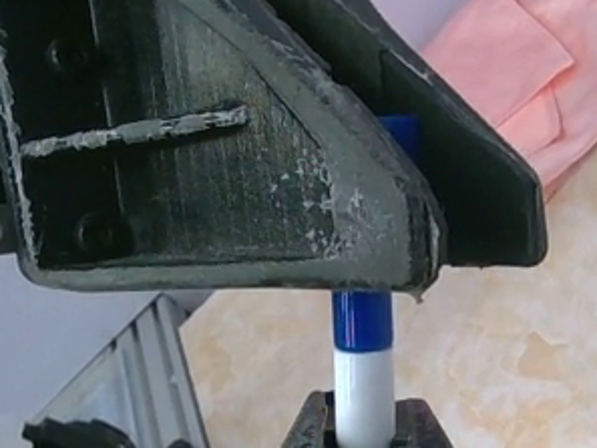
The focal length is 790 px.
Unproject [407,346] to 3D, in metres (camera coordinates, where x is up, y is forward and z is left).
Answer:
(-0.085, 0.537, -0.075)

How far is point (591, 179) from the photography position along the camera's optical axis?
20.02 inches

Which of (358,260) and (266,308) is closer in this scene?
(358,260)

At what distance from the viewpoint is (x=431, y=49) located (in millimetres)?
741

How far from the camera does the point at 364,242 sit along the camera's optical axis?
0.319ft

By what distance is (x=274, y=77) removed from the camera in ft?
0.348

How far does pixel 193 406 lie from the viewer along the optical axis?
2.194 ft

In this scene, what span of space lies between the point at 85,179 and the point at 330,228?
5.7 cm

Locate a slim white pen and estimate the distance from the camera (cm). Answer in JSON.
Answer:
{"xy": [362, 394], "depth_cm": 11.1}

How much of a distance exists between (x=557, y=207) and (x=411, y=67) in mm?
430

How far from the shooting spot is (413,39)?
0.765 metres

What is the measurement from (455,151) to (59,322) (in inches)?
29.84

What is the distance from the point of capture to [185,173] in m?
0.127

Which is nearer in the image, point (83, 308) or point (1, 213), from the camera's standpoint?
point (1, 213)

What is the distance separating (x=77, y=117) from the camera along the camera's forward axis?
0.463 feet

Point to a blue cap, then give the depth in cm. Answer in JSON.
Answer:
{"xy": [362, 318], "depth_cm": 11.0}

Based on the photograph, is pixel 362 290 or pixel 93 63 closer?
pixel 362 290

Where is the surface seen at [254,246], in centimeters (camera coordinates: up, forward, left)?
(-0.3, 11.5, 0.6)

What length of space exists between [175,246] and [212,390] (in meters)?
0.555
